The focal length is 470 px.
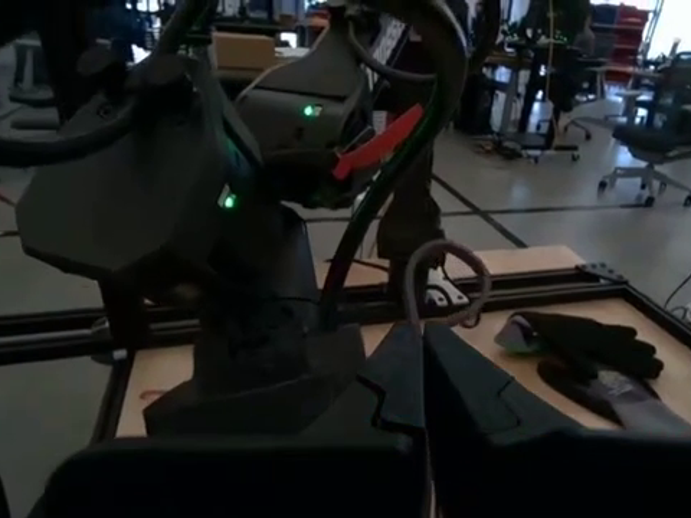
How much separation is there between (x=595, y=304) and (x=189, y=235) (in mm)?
721

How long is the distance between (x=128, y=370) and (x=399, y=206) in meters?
0.37

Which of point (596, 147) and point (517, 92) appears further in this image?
point (596, 147)

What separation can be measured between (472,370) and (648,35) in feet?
17.22

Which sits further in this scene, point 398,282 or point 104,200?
point 398,282

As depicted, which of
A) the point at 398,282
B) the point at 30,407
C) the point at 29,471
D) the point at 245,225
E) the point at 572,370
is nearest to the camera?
the point at 245,225

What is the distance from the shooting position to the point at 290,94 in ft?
0.81

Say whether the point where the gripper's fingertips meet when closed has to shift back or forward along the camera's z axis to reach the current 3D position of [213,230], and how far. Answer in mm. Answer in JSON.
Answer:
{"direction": "forward", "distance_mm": 46}

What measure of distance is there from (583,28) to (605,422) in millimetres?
4245

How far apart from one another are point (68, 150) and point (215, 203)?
0.04 meters

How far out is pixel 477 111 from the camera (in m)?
4.88

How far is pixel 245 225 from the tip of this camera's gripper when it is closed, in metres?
0.09

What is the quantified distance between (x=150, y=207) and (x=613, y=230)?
10.944ft

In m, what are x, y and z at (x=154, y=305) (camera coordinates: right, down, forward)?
(-0.246, 0.061, 0.619)

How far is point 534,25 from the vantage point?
3.89 meters

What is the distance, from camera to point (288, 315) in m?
0.20

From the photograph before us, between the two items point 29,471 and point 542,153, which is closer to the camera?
point 29,471

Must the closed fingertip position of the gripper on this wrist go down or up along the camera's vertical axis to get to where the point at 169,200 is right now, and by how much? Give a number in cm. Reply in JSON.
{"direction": "up", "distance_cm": 3.6}

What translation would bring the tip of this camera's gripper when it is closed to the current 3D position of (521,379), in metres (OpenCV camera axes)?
(0.198, 0.127, 0.447)

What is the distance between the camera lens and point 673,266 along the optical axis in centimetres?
250.7

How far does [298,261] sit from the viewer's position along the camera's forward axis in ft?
0.73

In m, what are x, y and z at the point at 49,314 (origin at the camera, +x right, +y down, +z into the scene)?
(-0.373, 0.070, 0.608)

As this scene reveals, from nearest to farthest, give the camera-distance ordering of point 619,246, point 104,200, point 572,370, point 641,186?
point 104,200 < point 572,370 < point 619,246 < point 641,186

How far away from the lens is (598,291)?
720 millimetres

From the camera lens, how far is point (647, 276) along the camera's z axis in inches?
94.31

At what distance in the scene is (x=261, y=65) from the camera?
87.7 cm

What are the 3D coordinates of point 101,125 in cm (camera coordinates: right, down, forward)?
(-7.5, -4.1, 14.8)
